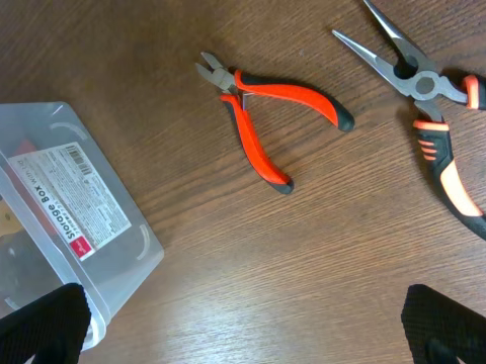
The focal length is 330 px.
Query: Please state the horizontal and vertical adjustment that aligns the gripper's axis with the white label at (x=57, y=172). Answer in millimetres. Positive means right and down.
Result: -137, 22
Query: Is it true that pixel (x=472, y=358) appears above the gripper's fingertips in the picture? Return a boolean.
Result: false
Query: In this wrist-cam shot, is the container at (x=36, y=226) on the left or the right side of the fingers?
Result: left
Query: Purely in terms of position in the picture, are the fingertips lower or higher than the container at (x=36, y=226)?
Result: lower
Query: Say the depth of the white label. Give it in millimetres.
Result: 238
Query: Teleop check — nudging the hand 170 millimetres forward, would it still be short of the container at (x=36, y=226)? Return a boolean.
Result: false
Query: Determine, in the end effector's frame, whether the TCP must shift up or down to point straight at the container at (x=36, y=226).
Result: down
